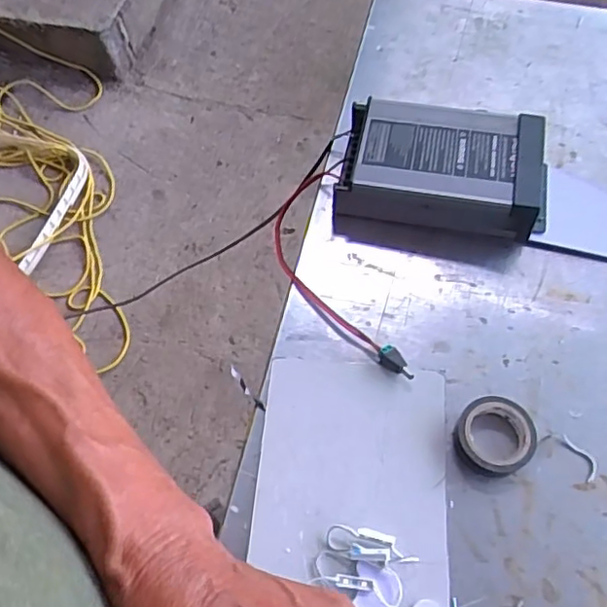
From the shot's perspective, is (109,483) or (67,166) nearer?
(109,483)

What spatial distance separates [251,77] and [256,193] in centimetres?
42.3

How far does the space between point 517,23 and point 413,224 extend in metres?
0.33

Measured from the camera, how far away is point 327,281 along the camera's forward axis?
1.750 ft

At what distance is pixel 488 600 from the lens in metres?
0.41

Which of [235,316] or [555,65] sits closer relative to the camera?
[555,65]

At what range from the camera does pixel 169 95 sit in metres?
1.68

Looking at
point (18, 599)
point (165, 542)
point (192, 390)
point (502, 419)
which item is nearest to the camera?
point (18, 599)

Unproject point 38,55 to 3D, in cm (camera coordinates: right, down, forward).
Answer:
(-72.7, -67.9, 167.0)

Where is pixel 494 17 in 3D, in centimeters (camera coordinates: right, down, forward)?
(22.1, -33.1, 70.3)

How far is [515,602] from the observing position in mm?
412

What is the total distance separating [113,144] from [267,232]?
0.51m

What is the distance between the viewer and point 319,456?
455 mm

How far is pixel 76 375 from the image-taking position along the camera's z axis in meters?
0.29

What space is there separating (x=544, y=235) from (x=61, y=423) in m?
0.44

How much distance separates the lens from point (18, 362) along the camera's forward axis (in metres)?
0.28

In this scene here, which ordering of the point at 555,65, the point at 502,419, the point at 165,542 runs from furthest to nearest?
the point at 555,65
the point at 502,419
the point at 165,542

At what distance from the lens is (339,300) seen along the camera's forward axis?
1.713 feet

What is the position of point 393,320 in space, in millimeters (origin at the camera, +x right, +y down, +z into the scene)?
(76, 14, 516)

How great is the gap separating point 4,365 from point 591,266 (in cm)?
47.7

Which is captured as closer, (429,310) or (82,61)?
(429,310)

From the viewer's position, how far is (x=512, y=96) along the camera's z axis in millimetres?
646

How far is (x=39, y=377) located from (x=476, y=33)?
0.62 meters
